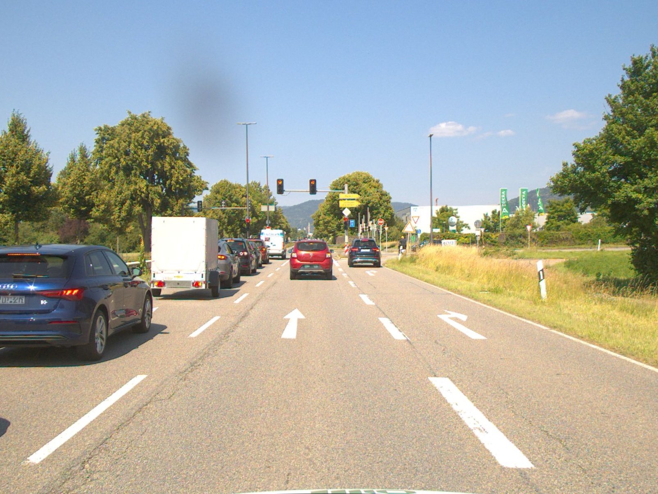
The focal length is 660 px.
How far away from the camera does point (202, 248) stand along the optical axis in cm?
1713

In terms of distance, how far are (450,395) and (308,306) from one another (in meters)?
9.36

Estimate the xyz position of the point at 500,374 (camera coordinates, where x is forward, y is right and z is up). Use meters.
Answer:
(7.75, 1.99, -1.41)

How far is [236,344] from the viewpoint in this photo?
9.95 m

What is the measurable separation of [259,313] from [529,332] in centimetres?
575

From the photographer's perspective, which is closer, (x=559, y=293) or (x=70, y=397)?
(x=70, y=397)

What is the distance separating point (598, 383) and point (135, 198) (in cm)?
7694

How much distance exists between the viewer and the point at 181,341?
10122 millimetres

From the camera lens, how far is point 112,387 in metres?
7.03

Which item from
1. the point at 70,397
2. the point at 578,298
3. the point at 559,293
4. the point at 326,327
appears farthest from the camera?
the point at 559,293

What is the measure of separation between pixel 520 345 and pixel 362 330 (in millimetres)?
2786

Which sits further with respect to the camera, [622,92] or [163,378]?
[622,92]

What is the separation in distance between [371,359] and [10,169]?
4407cm

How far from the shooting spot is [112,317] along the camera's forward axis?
900 centimetres

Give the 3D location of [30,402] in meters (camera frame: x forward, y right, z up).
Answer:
(6.35, -2.86, -1.42)

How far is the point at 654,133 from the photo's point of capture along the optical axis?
24477mm

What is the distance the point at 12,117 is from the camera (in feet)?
157

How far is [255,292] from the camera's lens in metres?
19.5

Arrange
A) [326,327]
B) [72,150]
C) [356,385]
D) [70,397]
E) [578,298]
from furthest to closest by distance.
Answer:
[72,150], [578,298], [326,327], [356,385], [70,397]

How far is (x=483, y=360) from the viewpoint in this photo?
869 cm

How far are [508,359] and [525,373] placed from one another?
1001 millimetres

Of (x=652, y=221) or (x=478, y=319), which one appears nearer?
(x=478, y=319)

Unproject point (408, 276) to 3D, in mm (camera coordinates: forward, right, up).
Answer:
(28647, 3454, -1218)
